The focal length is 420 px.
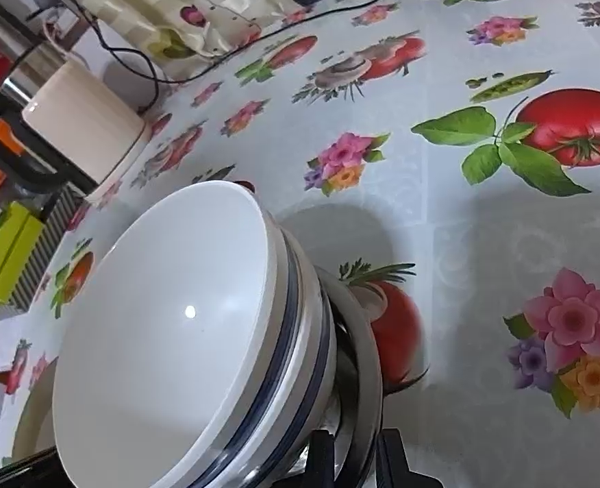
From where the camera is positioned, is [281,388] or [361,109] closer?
[281,388]

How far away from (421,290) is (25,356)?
0.505 meters

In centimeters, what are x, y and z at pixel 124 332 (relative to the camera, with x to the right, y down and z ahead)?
(-7.4, 3.4, 16.4)

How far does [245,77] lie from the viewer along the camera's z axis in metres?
0.490

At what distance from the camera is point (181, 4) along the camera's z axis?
0.568m

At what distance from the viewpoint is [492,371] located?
13.8cm

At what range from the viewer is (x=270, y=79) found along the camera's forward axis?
432 millimetres

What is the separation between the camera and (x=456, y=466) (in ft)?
0.409

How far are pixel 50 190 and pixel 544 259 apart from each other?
21.80 inches

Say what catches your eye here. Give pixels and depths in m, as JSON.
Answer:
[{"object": "white kettle", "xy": [81, 135], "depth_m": 0.504}]

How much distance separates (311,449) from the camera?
3.85 inches

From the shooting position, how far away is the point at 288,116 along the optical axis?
346 mm

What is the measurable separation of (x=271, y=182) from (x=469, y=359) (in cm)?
19.3

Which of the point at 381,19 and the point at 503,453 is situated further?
the point at 381,19

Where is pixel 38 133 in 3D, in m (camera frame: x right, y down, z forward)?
(-0.348, -0.165, 0.473)

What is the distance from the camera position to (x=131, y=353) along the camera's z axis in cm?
16.2

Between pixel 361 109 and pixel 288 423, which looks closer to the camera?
pixel 288 423

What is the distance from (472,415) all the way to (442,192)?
0.113 metres
